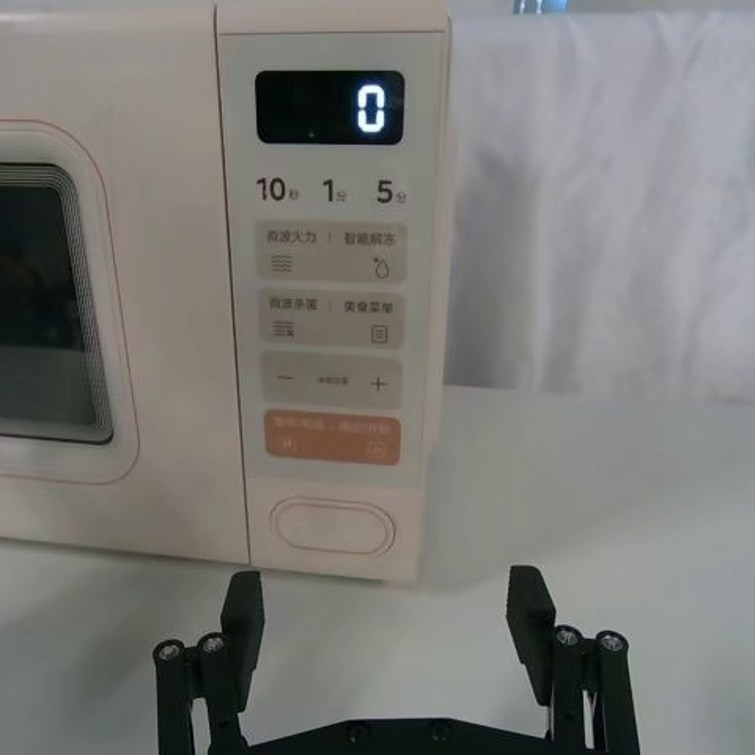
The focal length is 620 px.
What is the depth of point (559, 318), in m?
0.587
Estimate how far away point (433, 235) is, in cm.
22.8
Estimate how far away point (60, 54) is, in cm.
22.2
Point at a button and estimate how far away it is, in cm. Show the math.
Location: (331, 526)
Endpoints: (269, 520), (394, 531)
Span in pixels = sqrt((394 - 269)^2 + (531 - 520)^2) = 125 px
True span: about 5.8 cm
Distance = focal length * true span / span in pixels = 620 * 5.8 / 125 = 28.8 cm
